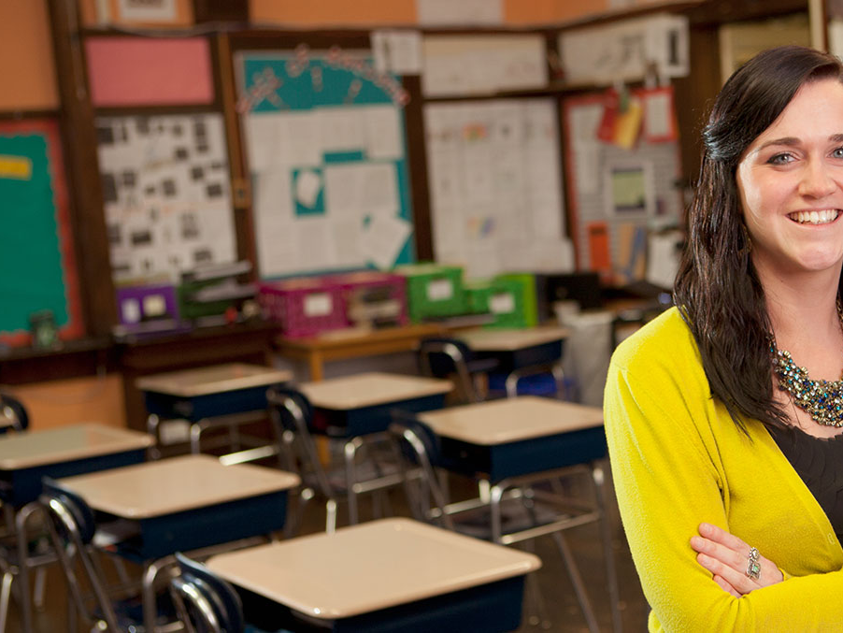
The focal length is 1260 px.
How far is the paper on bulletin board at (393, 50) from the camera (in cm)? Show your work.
Edge pixels: (371, 52), (422, 52)
True span ≈ 30.3 cm
Span in pixels = 422 - 371 = 51 px
Depth = focal length · true span / span in pixels = 1260 · 30.3 / 51 = 748.6 cm
